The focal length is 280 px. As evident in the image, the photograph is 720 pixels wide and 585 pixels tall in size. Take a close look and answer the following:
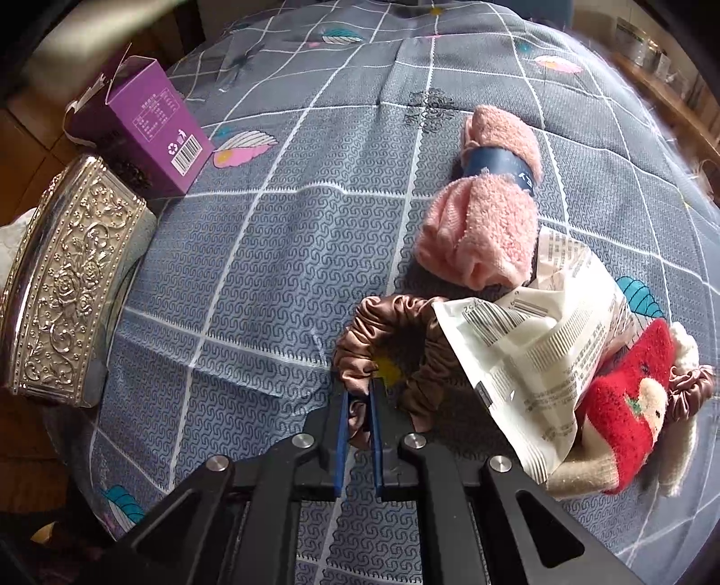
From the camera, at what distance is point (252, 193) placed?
0.569 feet

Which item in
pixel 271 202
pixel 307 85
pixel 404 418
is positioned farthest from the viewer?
pixel 307 85

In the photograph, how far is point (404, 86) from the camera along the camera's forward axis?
0.191 m

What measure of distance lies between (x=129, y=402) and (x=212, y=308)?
0.101 m

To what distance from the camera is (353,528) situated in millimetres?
103

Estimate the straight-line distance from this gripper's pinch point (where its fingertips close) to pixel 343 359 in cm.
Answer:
1.9

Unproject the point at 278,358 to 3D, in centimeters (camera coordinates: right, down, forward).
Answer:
(-4.0, 2.2, 13.4)

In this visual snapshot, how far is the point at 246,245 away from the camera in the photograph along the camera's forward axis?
16.0cm

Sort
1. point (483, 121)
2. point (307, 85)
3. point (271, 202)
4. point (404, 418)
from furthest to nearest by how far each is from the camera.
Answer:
point (307, 85) → point (271, 202) → point (483, 121) → point (404, 418)

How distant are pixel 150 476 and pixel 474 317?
211 mm

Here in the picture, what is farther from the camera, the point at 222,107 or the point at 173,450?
the point at 222,107

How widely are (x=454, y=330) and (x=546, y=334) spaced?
0.111ft

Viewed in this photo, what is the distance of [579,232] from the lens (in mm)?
129

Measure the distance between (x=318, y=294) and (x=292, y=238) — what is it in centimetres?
4.0

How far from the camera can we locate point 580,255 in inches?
3.72

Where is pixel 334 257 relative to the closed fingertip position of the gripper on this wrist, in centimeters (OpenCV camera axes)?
(-1.4, -6.7, 1.7)

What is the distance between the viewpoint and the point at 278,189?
17.0 centimetres

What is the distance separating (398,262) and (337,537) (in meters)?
0.143

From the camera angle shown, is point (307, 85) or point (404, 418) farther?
point (307, 85)

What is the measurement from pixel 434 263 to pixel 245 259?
109 millimetres

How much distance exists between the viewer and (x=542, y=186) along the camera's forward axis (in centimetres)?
14.1

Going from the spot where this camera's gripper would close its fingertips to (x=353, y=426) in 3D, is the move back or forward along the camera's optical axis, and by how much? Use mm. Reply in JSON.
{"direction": "back", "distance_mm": 23}

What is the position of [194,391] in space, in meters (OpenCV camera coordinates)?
(-0.095, 0.045, 0.136)

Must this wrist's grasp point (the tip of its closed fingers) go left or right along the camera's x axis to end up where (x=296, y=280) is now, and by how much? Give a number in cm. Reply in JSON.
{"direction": "left", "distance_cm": 3.4}

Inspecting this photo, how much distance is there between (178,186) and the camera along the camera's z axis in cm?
17.7

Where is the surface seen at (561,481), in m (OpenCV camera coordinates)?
(0.077, 0.063, 0.069)

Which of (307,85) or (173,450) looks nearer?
(173,450)
